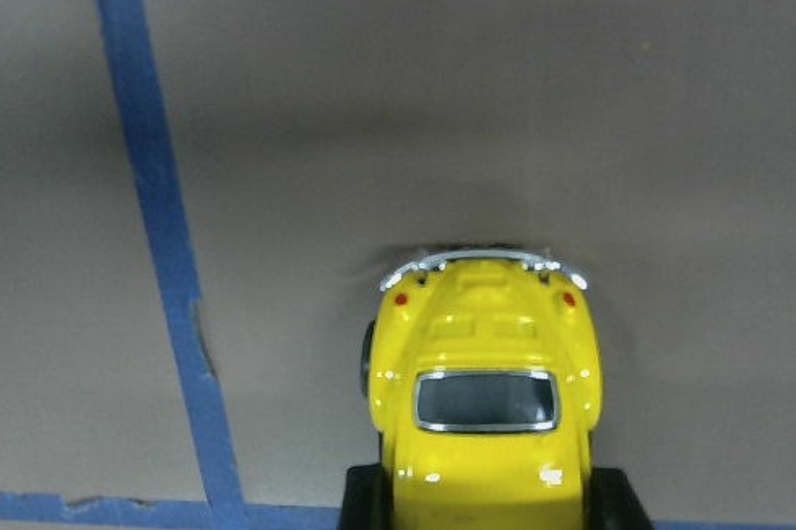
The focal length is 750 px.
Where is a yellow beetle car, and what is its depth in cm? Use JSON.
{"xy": [480, 371], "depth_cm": 13.8}
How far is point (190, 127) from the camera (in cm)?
15.7
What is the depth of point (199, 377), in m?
0.183
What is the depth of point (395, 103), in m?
0.150
